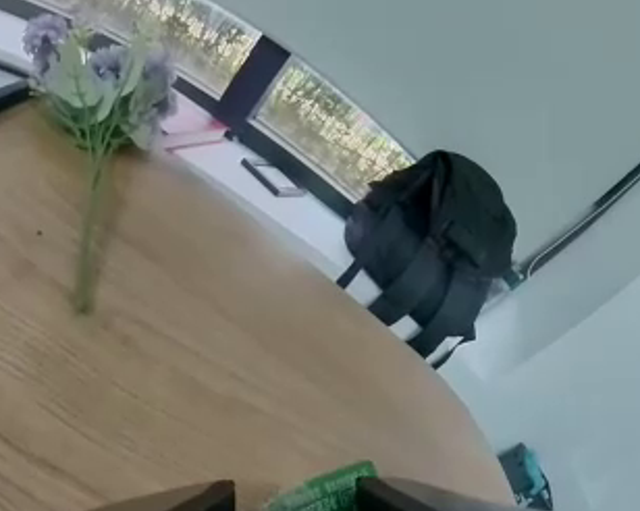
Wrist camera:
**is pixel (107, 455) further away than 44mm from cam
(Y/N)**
Y.

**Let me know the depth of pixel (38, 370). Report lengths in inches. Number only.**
3.6

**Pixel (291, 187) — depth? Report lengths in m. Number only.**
0.734

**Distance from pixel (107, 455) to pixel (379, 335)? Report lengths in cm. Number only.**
28.5

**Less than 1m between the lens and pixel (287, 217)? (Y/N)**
Y.

